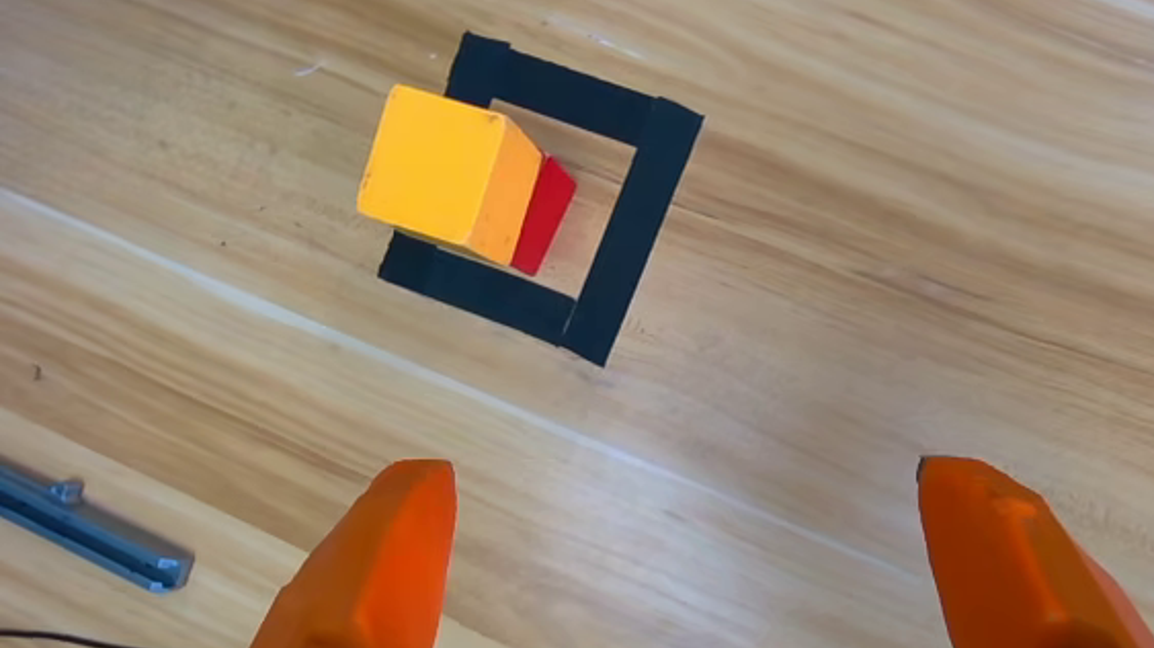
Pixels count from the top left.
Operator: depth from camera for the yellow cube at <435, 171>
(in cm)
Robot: 23.8 cm
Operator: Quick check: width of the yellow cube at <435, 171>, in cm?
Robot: 5.0 cm
